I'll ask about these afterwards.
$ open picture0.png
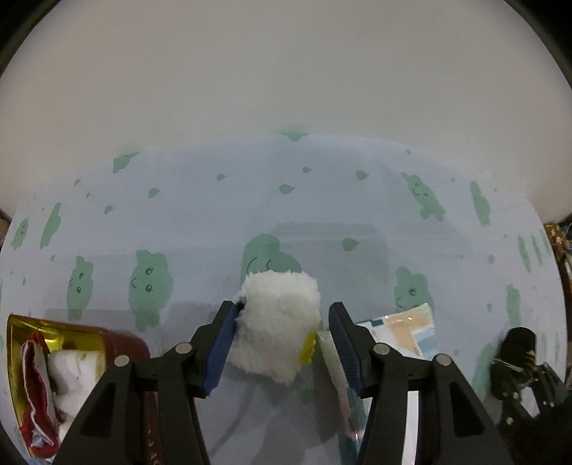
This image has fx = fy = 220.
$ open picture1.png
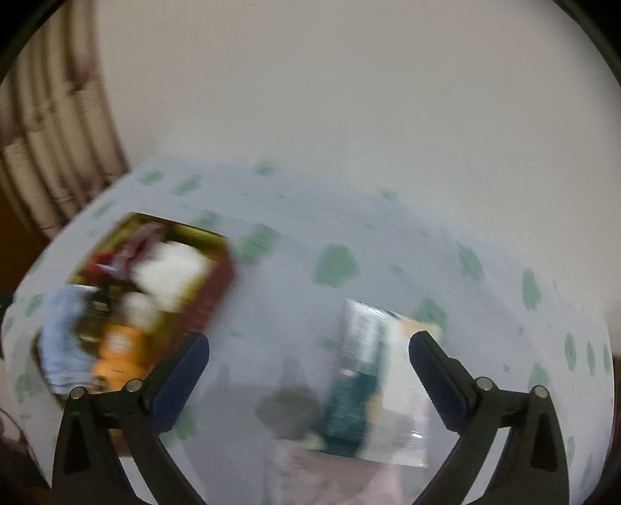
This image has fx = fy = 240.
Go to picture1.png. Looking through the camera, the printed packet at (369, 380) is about 163 mm away.
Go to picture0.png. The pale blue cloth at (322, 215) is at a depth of 181 mm.
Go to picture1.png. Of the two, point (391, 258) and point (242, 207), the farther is point (242, 207).
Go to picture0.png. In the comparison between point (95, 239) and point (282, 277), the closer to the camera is point (282, 277).
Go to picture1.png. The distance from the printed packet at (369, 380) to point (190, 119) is 522 mm.
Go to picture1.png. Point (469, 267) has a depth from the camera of 264 mm.
